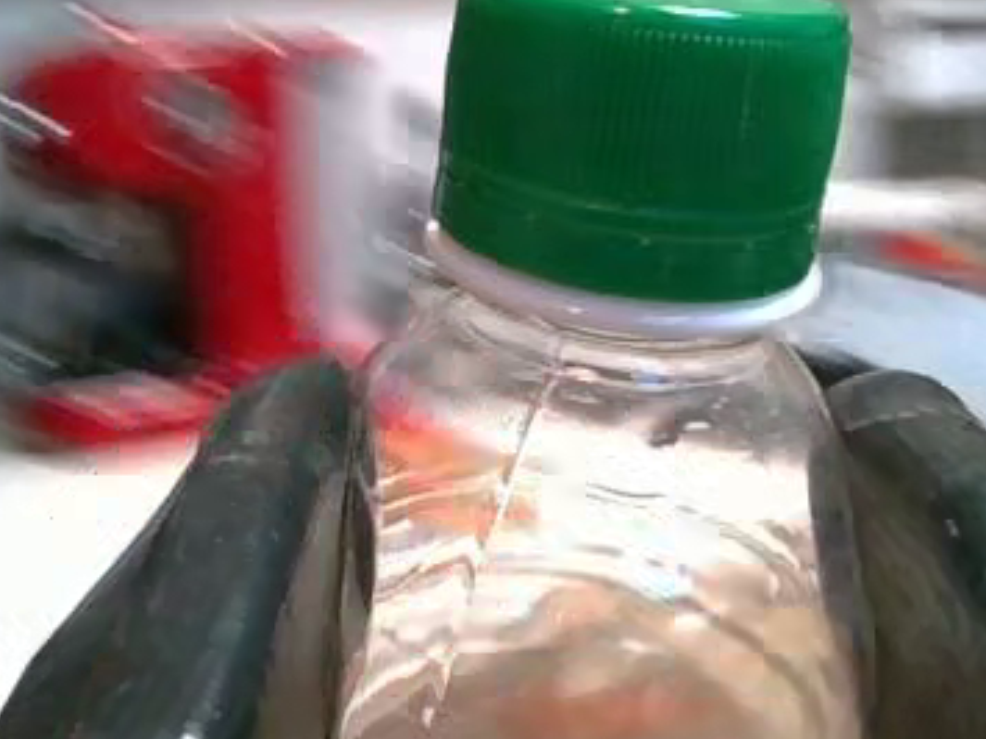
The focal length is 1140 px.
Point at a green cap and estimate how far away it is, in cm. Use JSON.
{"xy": [642, 115], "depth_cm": 7.0}
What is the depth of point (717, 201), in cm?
7.2
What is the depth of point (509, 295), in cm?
7.9
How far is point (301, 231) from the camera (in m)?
0.824
